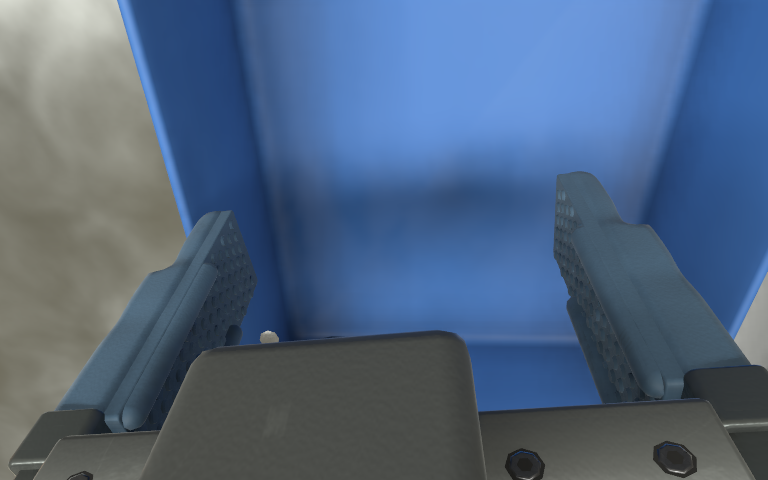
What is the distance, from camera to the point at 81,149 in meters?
0.265

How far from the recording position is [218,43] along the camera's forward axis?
19.8 centimetres

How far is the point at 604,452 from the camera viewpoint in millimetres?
64

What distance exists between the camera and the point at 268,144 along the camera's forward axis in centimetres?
25.0

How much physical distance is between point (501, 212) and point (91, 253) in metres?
0.237

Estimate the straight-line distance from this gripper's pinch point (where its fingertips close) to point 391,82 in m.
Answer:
0.099

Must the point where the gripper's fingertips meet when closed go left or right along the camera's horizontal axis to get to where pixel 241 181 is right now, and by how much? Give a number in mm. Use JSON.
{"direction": "left", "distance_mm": 66}

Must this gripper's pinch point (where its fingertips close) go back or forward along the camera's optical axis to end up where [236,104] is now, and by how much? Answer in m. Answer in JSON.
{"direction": "forward", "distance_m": 0.060}

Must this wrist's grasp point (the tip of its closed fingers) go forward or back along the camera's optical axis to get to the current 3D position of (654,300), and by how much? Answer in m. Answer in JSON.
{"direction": "back", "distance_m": 0.061}

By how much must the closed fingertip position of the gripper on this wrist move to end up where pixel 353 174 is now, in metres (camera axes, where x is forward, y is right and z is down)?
(0.099, -0.019, -0.030)

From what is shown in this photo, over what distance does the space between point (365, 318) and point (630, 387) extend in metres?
0.222

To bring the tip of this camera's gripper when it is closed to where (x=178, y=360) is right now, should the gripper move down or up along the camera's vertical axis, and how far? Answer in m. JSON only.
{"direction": "down", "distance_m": 0.030}

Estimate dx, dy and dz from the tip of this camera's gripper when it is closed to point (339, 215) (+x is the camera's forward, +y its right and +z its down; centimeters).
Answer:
(11.3, -2.7, -1.0)

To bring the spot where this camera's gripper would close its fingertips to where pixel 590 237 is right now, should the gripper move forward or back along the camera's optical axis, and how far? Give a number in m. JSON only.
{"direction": "back", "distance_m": 0.040}

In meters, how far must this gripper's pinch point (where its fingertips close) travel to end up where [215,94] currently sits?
0.093

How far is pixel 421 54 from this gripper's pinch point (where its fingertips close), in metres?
0.102

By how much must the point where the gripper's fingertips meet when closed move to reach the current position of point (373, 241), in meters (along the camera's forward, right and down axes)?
(0.121, -0.009, 0.003)

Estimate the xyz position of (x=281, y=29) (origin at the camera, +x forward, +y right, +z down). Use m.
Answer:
(0.220, -0.044, -0.090)

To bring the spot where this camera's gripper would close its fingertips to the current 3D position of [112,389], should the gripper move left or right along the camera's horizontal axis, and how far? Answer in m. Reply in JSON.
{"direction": "left", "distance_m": 0.056}

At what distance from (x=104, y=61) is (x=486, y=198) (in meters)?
0.193
